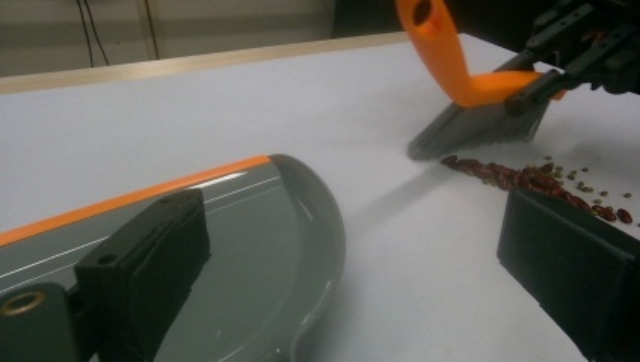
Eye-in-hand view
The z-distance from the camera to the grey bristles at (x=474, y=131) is 29.5 cm.
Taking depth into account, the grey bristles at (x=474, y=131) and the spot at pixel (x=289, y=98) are 18.3 cm apart.
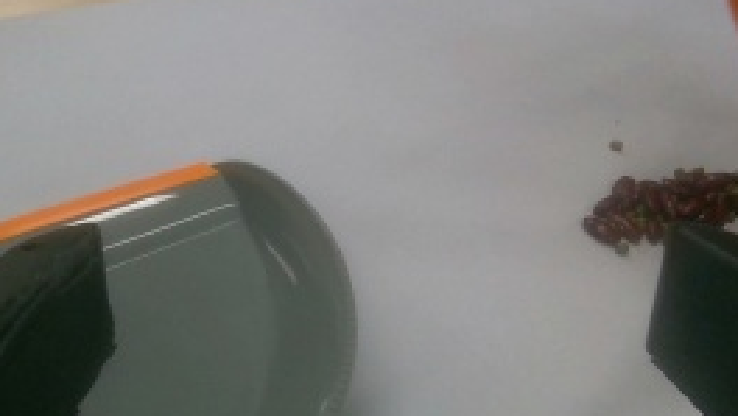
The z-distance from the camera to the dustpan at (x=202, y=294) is 19.8 cm.
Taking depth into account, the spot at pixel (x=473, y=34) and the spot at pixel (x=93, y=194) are 27.4 cm apart.
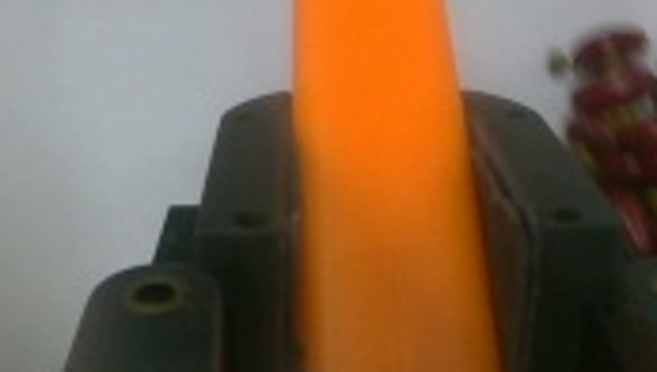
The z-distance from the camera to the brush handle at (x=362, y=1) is 9.2 cm.
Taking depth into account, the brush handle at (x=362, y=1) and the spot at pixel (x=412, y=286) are 3.2 cm apart.
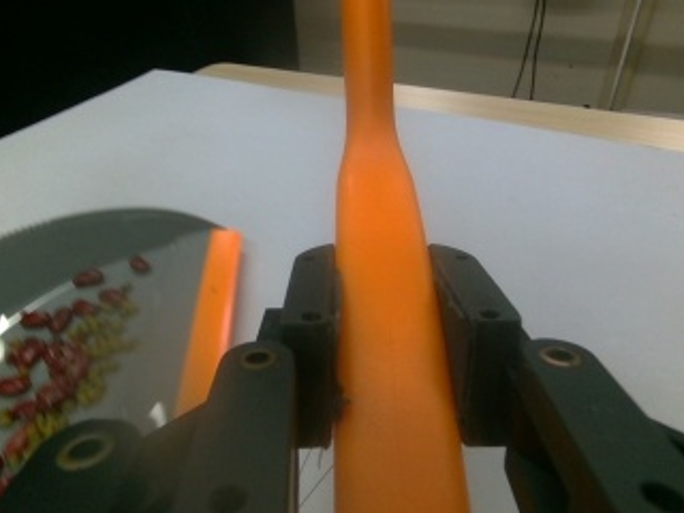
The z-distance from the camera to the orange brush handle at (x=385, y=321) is 8.9 cm.
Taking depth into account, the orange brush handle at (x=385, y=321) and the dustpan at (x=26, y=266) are 28.0 cm apart.
